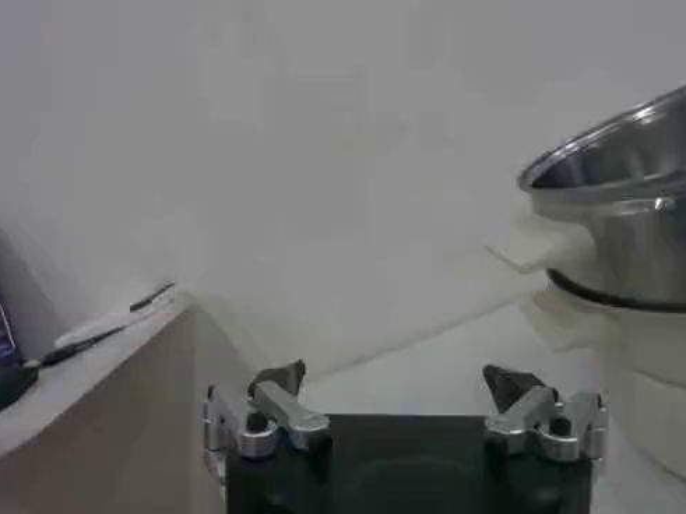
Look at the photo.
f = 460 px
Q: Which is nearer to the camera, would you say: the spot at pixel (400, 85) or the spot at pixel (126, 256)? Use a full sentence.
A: Of the spot at pixel (400, 85) and the spot at pixel (126, 256), nearest the camera position is the spot at pixel (400, 85).
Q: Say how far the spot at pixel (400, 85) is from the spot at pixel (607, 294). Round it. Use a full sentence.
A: In the real scene, the spot at pixel (400, 85) and the spot at pixel (607, 294) are separated by 45 centimetres, point to point.
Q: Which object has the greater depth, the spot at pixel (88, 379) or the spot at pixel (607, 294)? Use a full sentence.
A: Looking at the spot at pixel (88, 379) and the spot at pixel (607, 294), the one further back is the spot at pixel (88, 379).
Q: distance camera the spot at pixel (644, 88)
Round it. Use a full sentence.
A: From the lens, the spot at pixel (644, 88) is about 57 centimetres away.
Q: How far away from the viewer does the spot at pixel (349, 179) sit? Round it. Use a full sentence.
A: The distance from the camera to the spot at pixel (349, 179) comes out to 66 centimetres.
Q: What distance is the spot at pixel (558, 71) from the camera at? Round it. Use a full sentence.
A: The range from the camera to the spot at pixel (558, 71) is 58 centimetres.
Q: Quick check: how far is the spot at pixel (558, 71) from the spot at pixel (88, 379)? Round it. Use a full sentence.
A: The 3D distance between the spot at pixel (558, 71) and the spot at pixel (88, 379) comes to 66 centimetres.
